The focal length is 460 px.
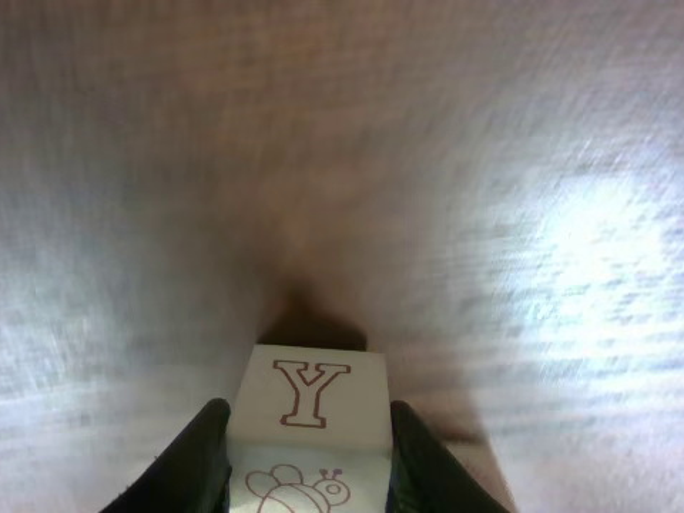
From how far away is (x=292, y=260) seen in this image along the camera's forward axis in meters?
0.097

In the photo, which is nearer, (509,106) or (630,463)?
(509,106)

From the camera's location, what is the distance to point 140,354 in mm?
107

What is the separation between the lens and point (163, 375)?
4.35 inches

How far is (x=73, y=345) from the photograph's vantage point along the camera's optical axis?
0.103 metres

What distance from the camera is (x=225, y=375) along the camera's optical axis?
0.112m

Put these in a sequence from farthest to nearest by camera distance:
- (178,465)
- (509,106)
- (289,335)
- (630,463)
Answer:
(630,463)
(289,335)
(509,106)
(178,465)

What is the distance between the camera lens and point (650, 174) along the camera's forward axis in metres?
0.096

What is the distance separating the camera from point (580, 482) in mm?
148

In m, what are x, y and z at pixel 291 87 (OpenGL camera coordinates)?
(-0.009, 0.029, -0.080)

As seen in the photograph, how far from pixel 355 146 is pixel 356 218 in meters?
0.015

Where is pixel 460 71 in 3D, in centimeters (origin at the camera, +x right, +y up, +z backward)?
(2.0, 3.2, -8.1)

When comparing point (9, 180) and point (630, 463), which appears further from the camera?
point (630, 463)

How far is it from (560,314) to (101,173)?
0.105 m

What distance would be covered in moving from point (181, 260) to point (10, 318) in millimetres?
43

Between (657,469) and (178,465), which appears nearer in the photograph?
(178,465)

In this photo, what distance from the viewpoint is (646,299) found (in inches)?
4.43

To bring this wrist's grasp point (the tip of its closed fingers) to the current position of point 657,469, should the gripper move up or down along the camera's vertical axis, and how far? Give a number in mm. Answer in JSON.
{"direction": "down", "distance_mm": 31}

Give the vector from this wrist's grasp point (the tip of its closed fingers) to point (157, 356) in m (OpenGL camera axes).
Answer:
(-0.036, 0.010, -0.013)

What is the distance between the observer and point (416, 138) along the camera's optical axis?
8.7cm

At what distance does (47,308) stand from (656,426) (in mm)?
163

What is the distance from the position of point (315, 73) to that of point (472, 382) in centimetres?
8.5

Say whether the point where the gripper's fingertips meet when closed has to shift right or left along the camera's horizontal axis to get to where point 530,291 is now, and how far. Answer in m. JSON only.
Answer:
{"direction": "right", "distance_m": 0.050}

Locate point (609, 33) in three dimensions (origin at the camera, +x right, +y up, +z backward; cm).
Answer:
(4.5, 3.8, -8.1)

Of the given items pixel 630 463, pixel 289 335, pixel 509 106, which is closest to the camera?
pixel 509 106

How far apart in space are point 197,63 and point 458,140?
0.159ft

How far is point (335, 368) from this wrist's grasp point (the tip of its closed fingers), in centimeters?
1.3
